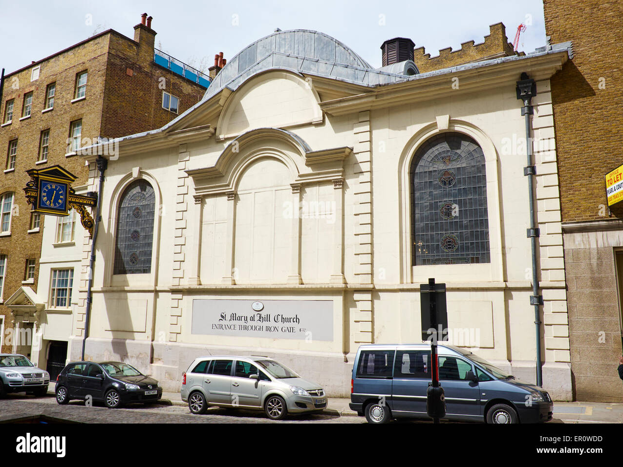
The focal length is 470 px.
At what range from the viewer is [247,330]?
1836 cm

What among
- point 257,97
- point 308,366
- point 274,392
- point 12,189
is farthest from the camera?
point 12,189

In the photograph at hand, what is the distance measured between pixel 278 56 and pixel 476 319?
13.5 m

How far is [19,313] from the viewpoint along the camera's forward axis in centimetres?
2566

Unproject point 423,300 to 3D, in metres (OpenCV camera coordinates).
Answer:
(2.10, 1.26, 8.91)

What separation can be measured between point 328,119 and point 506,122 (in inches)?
255

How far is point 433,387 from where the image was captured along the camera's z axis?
8659 mm

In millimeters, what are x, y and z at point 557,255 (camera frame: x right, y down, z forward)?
(7387, 668, 14277)

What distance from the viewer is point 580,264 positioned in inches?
557

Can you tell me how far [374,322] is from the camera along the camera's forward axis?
16385mm

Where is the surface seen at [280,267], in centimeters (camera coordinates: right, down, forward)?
(-118, 132, 1821)

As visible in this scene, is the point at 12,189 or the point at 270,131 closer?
the point at 270,131

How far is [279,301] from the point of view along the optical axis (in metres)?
17.9

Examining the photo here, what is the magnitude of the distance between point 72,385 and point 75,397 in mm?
418

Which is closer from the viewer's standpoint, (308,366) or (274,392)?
(274,392)

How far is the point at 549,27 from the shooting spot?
16.0 metres

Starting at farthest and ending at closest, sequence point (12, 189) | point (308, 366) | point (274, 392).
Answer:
point (12, 189), point (308, 366), point (274, 392)

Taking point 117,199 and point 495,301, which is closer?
point 495,301

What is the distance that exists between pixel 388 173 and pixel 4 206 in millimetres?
24476

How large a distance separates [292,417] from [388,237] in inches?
271

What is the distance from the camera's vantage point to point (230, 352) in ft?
60.2

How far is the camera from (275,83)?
771 inches

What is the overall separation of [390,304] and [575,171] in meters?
7.13
